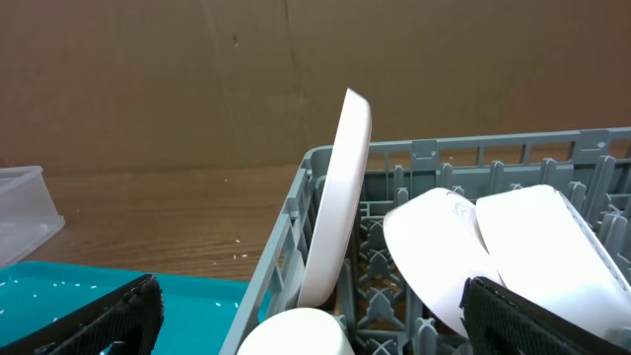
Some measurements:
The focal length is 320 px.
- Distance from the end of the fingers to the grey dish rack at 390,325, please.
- 219 millimeters.
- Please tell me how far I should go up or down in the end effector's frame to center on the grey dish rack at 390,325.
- 164 millimeters down.
